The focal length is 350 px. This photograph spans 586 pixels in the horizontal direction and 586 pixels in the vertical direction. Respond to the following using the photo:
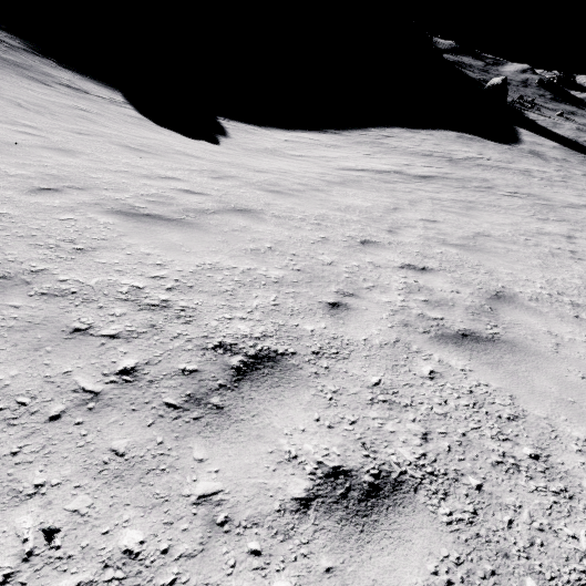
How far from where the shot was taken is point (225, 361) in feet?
8.06

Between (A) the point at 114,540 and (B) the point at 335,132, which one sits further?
(B) the point at 335,132

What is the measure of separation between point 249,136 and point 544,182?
667 inches

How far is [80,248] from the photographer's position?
341 centimetres

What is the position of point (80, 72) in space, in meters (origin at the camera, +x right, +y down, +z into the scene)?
(-11.94, -12.26, 20.27)

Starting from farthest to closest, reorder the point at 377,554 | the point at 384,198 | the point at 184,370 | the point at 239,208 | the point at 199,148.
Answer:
the point at 199,148, the point at 384,198, the point at 239,208, the point at 184,370, the point at 377,554

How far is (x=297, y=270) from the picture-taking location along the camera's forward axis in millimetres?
4261

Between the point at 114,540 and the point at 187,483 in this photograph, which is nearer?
the point at 114,540

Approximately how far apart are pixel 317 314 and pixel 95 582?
8.30ft

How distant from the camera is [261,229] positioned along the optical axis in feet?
17.6

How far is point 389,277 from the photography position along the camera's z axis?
481 centimetres

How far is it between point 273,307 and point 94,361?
159cm

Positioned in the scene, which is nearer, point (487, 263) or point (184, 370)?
point (184, 370)

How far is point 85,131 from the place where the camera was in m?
9.84

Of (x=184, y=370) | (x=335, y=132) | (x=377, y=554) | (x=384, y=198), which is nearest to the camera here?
(x=377, y=554)

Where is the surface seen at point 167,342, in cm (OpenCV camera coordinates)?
(-89, 36, 246)

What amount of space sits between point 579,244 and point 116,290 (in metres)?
11.3

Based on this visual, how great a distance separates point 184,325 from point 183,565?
5.34ft

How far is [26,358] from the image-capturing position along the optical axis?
6.59 feet

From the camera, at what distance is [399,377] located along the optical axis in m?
2.81

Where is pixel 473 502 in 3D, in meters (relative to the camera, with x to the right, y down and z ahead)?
(1.01, 1.18, 1.95)

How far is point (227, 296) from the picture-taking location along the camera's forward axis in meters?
3.28

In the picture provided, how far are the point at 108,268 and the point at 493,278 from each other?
548cm
